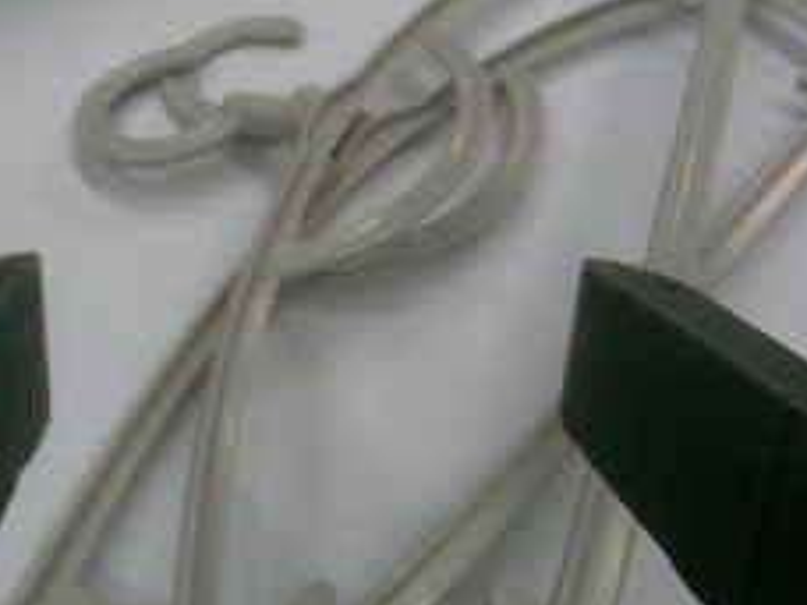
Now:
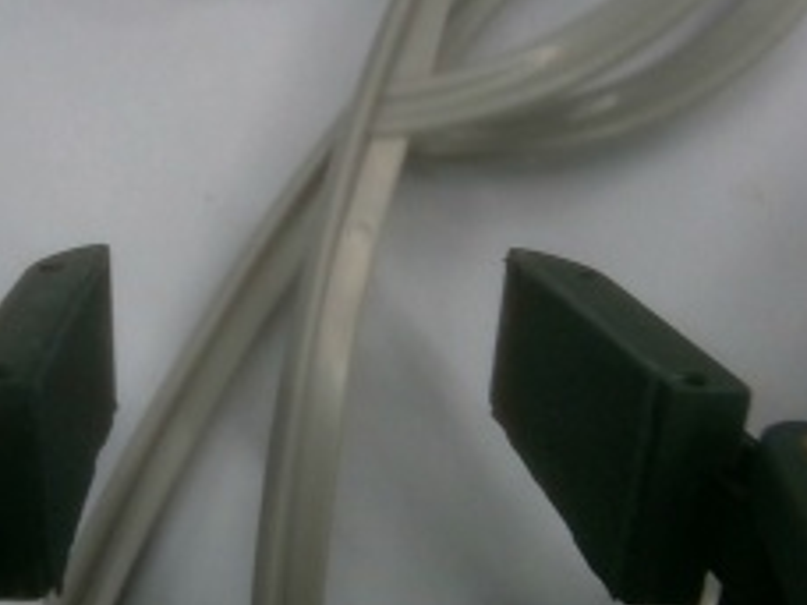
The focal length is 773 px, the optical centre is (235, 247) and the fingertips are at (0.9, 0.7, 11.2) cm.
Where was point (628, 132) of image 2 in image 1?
[424, 267]
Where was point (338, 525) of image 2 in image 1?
[231, 546]
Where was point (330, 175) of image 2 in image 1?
[230, 299]
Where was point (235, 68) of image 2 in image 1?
[174, 253]
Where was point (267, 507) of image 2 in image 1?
[184, 525]
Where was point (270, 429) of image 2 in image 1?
[187, 471]
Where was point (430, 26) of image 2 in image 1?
[293, 214]
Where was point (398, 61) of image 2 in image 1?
[273, 237]
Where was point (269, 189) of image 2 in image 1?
[190, 319]
